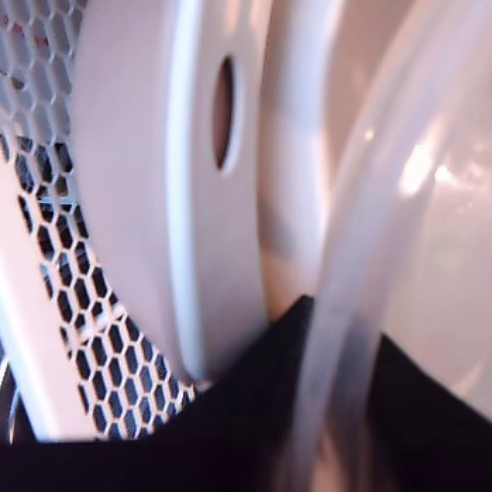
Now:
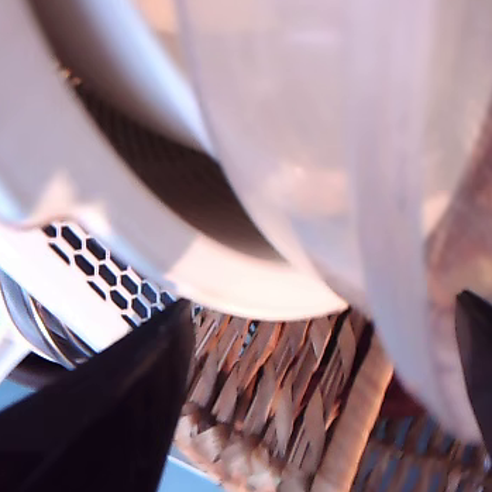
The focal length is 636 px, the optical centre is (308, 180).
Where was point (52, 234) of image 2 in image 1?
[83, 375]
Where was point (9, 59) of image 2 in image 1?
[230, 217]
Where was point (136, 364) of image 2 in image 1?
on the gripper
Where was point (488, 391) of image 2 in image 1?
on the gripper
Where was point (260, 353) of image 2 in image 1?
out of view
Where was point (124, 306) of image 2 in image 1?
hidden
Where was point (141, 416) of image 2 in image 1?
on the gripper
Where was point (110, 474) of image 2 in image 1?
on the gripper
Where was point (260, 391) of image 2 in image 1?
out of view
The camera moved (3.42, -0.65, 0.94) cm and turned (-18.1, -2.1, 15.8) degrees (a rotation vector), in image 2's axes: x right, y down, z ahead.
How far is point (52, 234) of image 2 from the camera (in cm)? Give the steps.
In image 1: (83, 375)
Lens distortion: small
With the camera's turn undone = (83, 375) rotated by (18.1, 2.1, -15.8) degrees = (151, 216)
Parallax in x = 151 - 52 = 99 px
Pixels from centre = 151 - 308 = -157 px
Depth = (focal length · move right - pixels from centre · move ahead) / parallax = (636 · 3.42 - (-157) · 0.94) / 99 = (2175.12 - (-147.58)) / 99 = 2322.7 / 99 = 23.5 cm
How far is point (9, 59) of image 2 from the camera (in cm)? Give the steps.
In image 1: (230, 217)
Lens distortion: small
With the camera's turn undone = (230, 217) rotated by (18.1, 2.1, -15.8) degrees = (237, 33)
Parallax in x = 237 - 9 = 228 px
Pixels from centre = 237 - 308 = -71 px
Depth = (focal length · move right - pixels from centre · move ahead) / parallax = (636 · 3.42 - (-71) · 0.94) / 228 = (2175.12 - (-66.74)) / 228 = 2241.86 / 228 = 9.8 cm
